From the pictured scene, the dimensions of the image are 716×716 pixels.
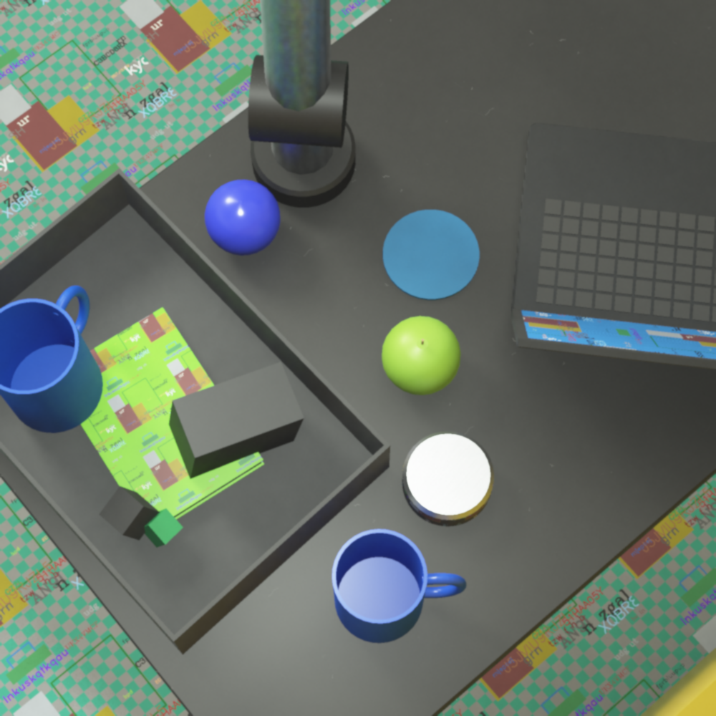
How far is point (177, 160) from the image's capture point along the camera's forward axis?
5.467 ft

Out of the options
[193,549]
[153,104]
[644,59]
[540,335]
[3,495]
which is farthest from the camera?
[153,104]

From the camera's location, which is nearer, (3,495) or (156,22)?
(3,495)

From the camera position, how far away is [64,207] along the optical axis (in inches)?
91.97

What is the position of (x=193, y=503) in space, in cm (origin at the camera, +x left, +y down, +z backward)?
(15.3, 13.6, -153.1)

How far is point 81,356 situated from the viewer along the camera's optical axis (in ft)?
4.84

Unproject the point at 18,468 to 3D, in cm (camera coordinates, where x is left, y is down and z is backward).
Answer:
(30.6, 10.0, -148.4)

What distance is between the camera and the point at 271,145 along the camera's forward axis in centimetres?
163.2

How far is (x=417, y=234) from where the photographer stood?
64.33 inches

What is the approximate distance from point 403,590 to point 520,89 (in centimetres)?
53.5

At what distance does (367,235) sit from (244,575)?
38.1cm

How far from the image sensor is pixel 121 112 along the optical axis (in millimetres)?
2385

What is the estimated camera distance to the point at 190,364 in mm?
1575

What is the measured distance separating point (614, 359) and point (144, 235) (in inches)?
18.88

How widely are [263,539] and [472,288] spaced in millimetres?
323

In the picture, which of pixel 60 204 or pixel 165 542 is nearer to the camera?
pixel 165 542

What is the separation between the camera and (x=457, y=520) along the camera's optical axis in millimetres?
1518
